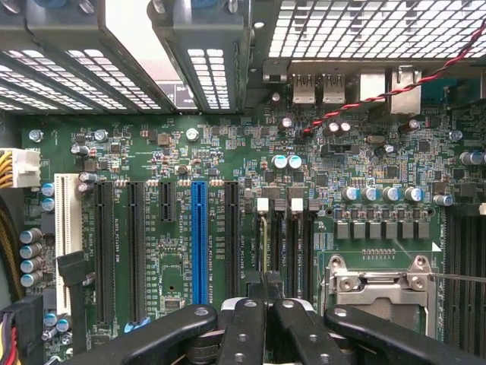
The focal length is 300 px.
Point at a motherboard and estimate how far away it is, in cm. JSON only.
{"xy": [181, 207], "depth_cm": 19.3}
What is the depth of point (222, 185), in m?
0.193
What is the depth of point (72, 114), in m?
0.190
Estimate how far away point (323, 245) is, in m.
0.194
